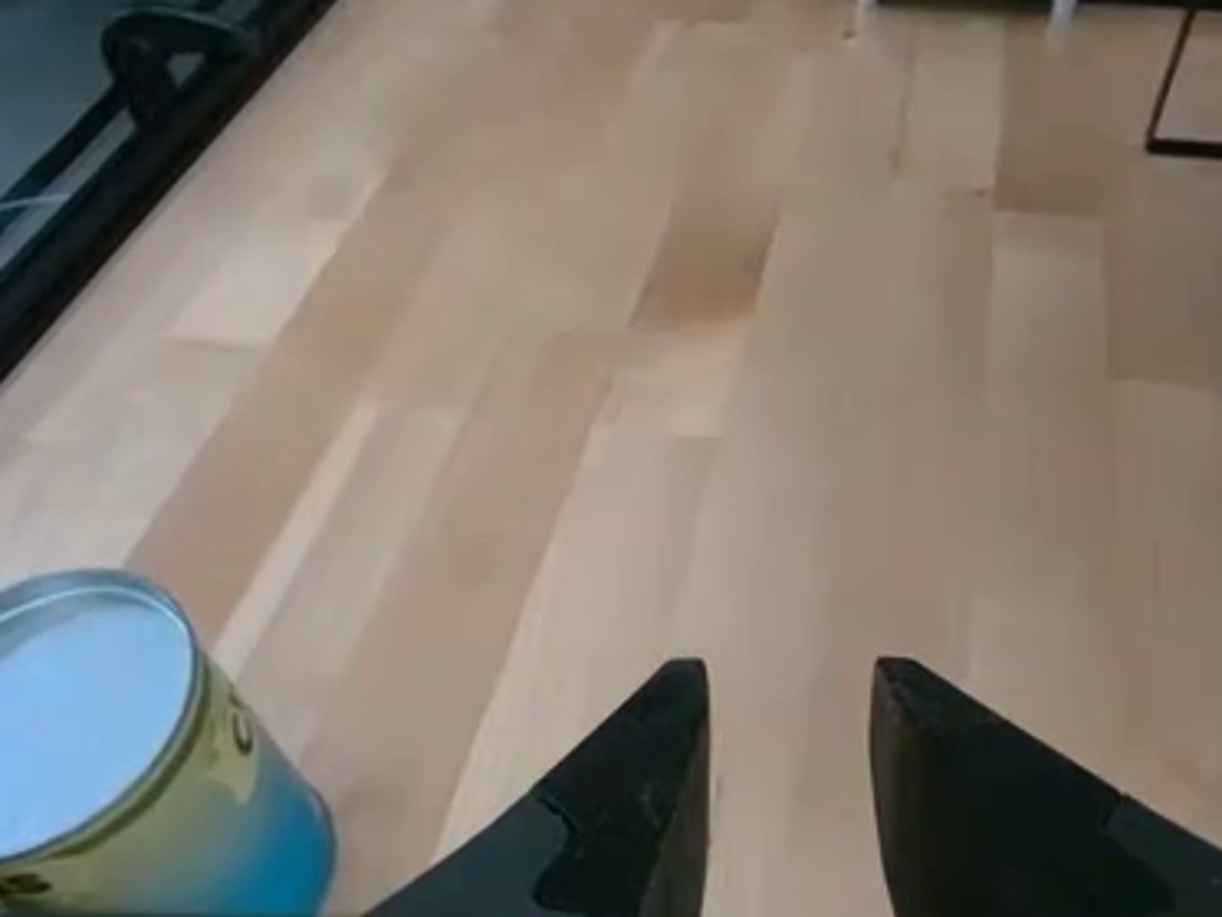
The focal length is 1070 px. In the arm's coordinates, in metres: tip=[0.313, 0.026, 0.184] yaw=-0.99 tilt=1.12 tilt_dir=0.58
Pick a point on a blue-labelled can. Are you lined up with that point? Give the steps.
Blue-labelled can: at (73, 770)
Going straight down, the gripper lands: below the image
Gap right in the image ≈ -0.134 m
Gap up in the image ≈ 0.046 m
Image right, in the arm's axes = (cos(yaw), sin(yaw)) = (cos(-0.99), sin(-0.99)) = (0.549, -0.836)
Image up, in the arm's axes = (-sin(yaw), cos(yaw)) = (0.836, 0.549)
Move = gap right · image right + gap up · image up = -0.134 · (0.549, -0.836) + 0.046 · (0.836, 0.549) = (-0.035, 0.137) m
Goal = tip + move = (0.313, 0.026) + (-0.035, 0.137) = (0.278, 0.163) m
Length of the move = √((-0.035)² + 0.137²) = 0.141 m
Lined up (within 0.02 m)? 0.141 ≥ 0.02, so no
